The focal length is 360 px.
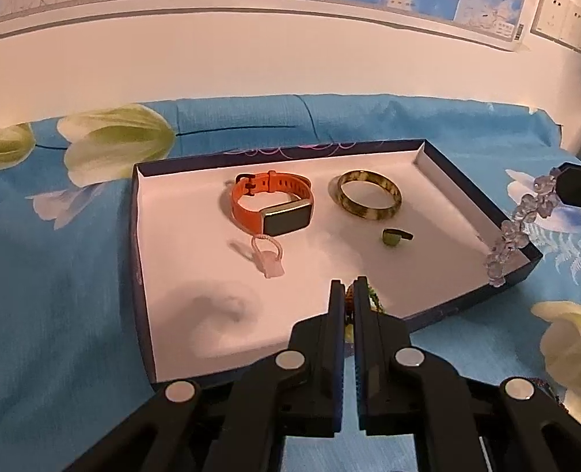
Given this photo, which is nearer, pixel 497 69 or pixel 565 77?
pixel 497 69

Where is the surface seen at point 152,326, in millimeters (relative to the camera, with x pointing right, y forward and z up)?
(-87, 204, -57)

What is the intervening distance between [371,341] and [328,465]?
0.117 meters

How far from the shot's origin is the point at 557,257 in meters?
0.285

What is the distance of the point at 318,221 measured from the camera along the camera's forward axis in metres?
0.288

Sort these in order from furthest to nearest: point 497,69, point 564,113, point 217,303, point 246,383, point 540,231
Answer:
1. point 564,113
2. point 497,69
3. point 540,231
4. point 217,303
5. point 246,383

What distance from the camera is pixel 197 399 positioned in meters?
0.072

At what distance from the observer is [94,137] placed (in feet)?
0.995

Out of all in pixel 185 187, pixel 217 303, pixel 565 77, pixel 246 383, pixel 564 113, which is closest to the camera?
pixel 246 383

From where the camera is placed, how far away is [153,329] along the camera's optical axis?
0.203 meters

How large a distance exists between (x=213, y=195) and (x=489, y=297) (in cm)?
23.9

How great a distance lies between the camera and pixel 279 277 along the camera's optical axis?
0.805 ft

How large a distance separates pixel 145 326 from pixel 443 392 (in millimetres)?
161

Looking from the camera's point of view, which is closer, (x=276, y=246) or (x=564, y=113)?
(x=276, y=246)

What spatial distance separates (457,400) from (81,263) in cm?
24.9

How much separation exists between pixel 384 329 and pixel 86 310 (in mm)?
196

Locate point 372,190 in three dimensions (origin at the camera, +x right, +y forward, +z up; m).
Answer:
(0.077, 0.327, 0.043)

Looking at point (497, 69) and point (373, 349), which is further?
point (497, 69)

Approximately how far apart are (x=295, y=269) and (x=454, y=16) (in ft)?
1.222

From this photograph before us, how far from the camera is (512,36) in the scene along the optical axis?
1.286ft

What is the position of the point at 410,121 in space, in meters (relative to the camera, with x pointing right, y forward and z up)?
(0.152, 0.417, 0.145)

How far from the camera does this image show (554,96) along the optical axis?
0.509 m

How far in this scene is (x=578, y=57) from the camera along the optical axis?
0.454 m
